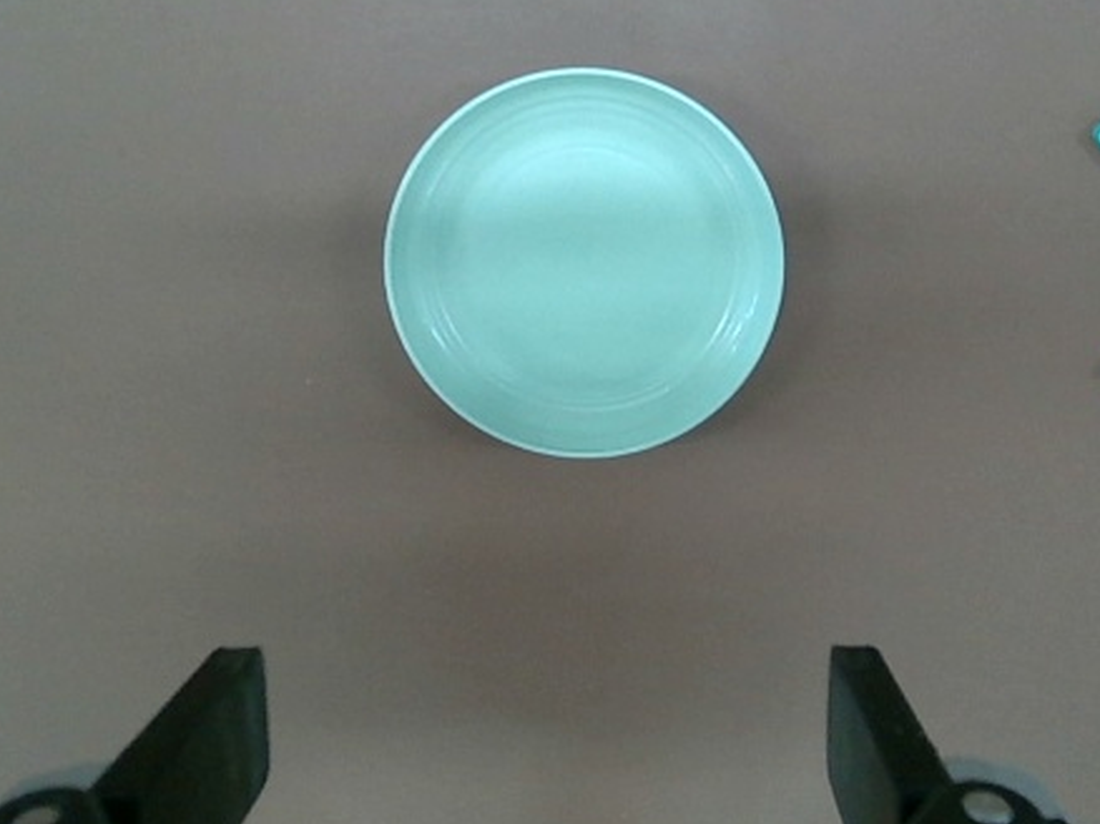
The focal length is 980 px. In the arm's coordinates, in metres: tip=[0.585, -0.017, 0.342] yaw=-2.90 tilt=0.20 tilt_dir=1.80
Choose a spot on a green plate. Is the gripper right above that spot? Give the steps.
Green plate: pixel (583, 239)
Where the gripper would land: (591, 230)
Error right in the image ≈ -0.004 m
Error up in the image ≈ -0.004 m
Image right, in the arm's axes = (cos(yaw), sin(yaw)) = (cos(-2.90), sin(-2.90)) = (-0.971, -0.239)
Image up, in the arm's axes = (-sin(yaw), cos(yaw)) = (0.239, -0.971)
Move = error right × image right + error up × image up = -0.004 × (-0.971, -0.239) + (-0.004) × (0.239, -0.971) = (0.003, 0.005) m
New position = tip + move = (0.585, -0.017) + (0.003, 0.005) = (0.588, -0.012) m
Distance to move = √(0.003² + 0.005²) = 0.006 m
Lined up (within 0.02 m)? 0.006 < 0.02, so yes
